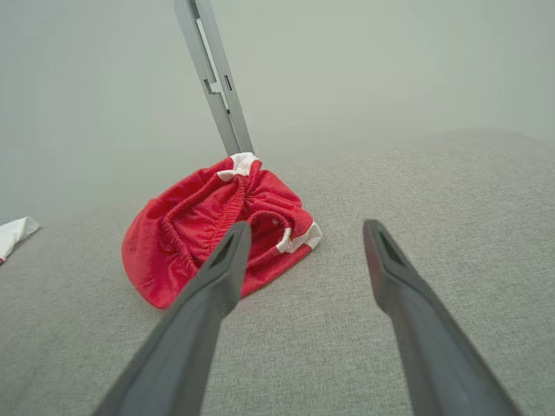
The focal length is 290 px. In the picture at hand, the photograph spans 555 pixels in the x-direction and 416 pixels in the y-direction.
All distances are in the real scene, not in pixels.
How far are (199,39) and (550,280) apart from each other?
0.768 metres

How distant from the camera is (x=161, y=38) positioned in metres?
0.682

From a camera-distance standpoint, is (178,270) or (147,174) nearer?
(178,270)

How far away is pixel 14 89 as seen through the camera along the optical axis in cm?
75.6

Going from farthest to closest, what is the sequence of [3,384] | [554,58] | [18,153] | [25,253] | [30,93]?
[18,153], [30,93], [554,58], [25,253], [3,384]

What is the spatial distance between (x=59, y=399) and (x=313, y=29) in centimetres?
74.6

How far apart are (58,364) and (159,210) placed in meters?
0.154

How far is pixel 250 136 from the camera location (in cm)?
78.9

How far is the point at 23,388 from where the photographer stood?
23.6 centimetres

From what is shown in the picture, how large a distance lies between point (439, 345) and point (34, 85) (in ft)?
3.324

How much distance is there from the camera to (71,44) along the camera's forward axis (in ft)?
2.288

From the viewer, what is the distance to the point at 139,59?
709 mm

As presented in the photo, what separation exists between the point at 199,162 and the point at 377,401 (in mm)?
769

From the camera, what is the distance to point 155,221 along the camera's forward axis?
253 mm

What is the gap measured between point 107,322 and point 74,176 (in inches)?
30.88

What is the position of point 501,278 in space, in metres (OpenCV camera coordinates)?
(0.175, 0.055, 0.209)

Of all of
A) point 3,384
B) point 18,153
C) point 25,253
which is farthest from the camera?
point 18,153

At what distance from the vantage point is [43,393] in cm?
22.9

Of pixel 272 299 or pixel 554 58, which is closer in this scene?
pixel 272 299

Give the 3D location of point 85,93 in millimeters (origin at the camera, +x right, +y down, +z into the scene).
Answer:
(-494, -295, 756)

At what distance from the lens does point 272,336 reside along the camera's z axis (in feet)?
0.723

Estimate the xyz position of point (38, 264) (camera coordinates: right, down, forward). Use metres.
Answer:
(-0.316, 0.076, 0.390)

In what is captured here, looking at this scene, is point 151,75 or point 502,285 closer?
point 502,285
